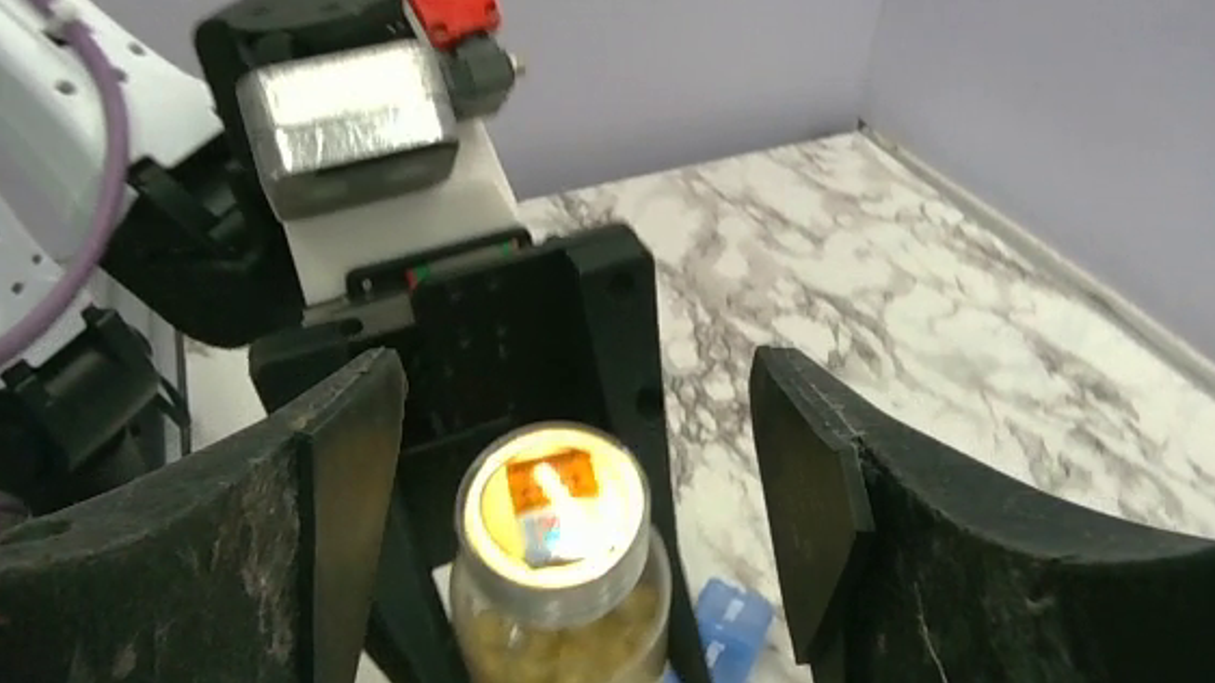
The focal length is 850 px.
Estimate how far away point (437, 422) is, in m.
0.232
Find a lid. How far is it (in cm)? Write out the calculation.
Pixel: (552, 502)
Endpoints: (553, 422), (553, 625)
Apparent span = 625 - 422 = 203 px
Physical span: about 4.2 cm
Distance from the camera = focal length * physical span / apparent span = 850 * 4.2 / 203 = 17.6 cm
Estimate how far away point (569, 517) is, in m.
0.171
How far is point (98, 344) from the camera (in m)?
0.441
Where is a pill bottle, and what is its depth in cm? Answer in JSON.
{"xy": [561, 569], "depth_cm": 16.3}
